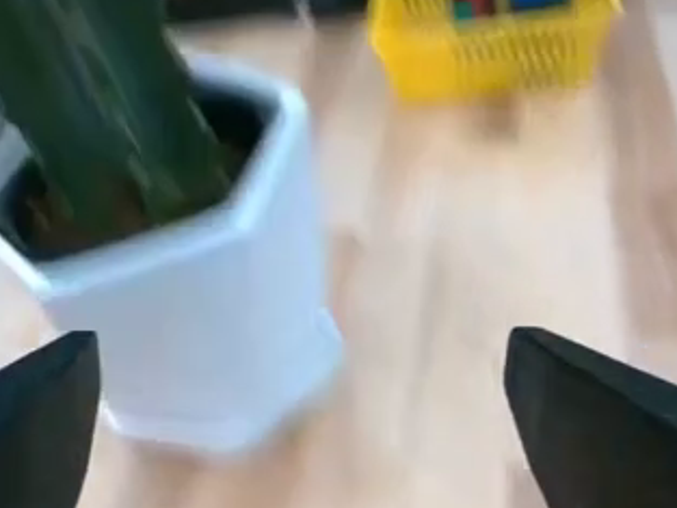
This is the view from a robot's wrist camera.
Prompt: how much further is the yellow basket seen at <496, 7> than the point at <600, 426> from the cam
[inches] Roughly is fine.
Response: Roughly 16 inches.

Prompt: how much further is the point at <383, 416> than the point at <262, 258> from the cam
[inches] Roughly is fine.
Response: Roughly 3 inches.

Prompt: how much further is the point at <647, 310> than the point at <122, 219> from the cam
[inches] Roughly is fine.
Response: Roughly 3 inches.

Prompt: dist the yellow basket seen at <496, 7> to the point at <383, 416>? [inches] Roughly is fine.
Response: Around 12 inches, point to point.

Prompt: Give the depth of the point at <405, 450> relative to the camera. [inches] Roughly is fine.
Response: Roughly 12 inches.

Prompt: What's the range from the camera to the point at <206, 398>? [inches] Roughly is fine.
Response: About 11 inches from the camera.

Prompt: What is the true 3D distance from the point at <647, 310> to the point at <405, 450>? [inches] Roughly is fine.
Response: I'd say 5 inches.

